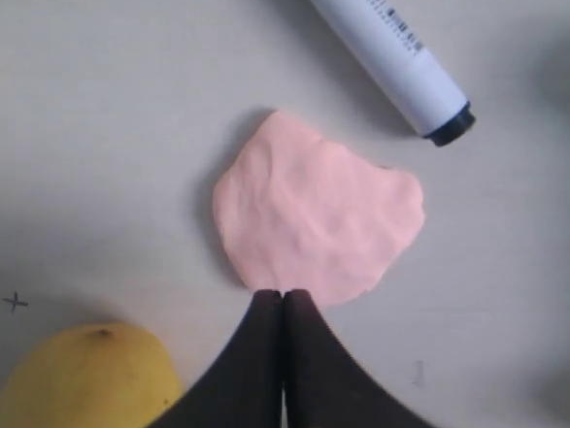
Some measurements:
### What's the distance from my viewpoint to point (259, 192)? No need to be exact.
15 centimeters

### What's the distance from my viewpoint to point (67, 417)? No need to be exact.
13 centimeters

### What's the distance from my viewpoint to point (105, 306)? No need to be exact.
18 centimeters

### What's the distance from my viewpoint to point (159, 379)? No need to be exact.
15 centimeters

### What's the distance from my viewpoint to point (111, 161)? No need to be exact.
16 centimeters

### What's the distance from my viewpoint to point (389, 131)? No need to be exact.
15 centimeters

